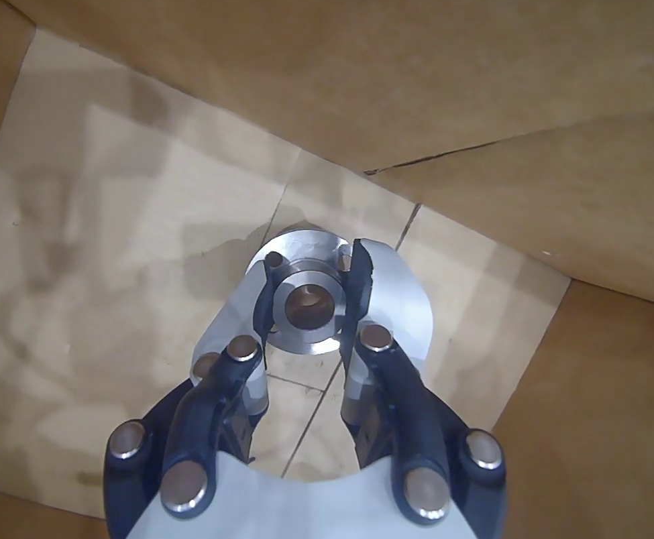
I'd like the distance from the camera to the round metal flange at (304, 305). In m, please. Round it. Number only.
0.12
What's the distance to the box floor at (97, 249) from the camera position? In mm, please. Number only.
133
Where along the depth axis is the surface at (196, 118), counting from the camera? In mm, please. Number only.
130
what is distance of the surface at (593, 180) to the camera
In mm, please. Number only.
62
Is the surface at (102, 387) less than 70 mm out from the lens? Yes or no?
No
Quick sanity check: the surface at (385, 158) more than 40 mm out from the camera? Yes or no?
Yes
